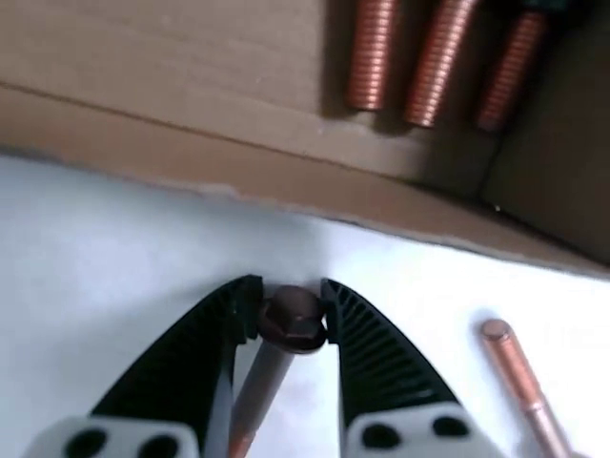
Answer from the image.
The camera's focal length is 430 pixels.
How far back from the lens is the spot at pixel (466,305)?
=> 13.5 cm
Give the depth of the spot at pixel (437,193) relative to the camera.
=> 11.4 cm
Of the spot at pixel (267,283) and the spot at pixel (512,72), which one is farther from the camera?
=> the spot at pixel (267,283)
Need depth of the spot at pixel (195,288) from the camera.
=> 12.9 cm
From the camera's viewpoint, is the spot at pixel (599,81) closer in than the spot at pixel (491,396)? (Y/N)
=> Y
Estimate how far the spot at pixel (512,72) lies from the spot at pixel (195,288) in the physical scene.
=> 10.2 cm
